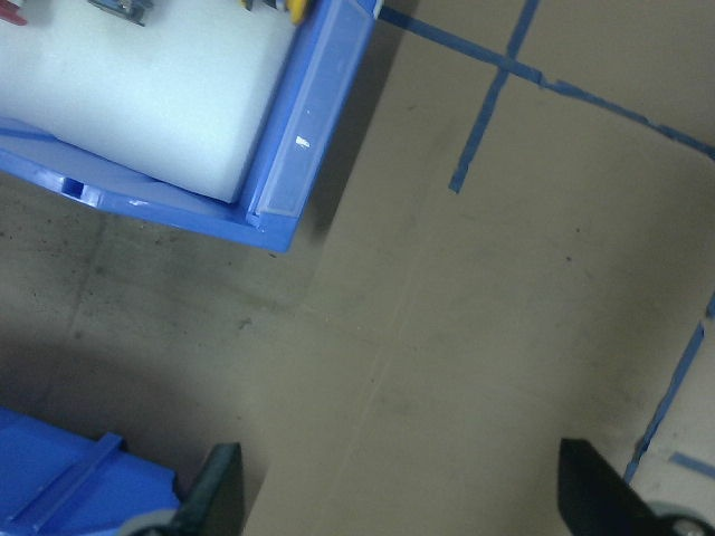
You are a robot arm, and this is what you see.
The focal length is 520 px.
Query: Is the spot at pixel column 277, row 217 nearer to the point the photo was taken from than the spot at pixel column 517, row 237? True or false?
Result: true
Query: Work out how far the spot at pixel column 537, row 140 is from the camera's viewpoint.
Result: approx. 408 millimeters
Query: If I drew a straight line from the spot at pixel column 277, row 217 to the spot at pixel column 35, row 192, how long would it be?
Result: approx. 212 millimeters
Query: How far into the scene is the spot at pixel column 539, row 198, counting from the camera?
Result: approx. 415 millimeters
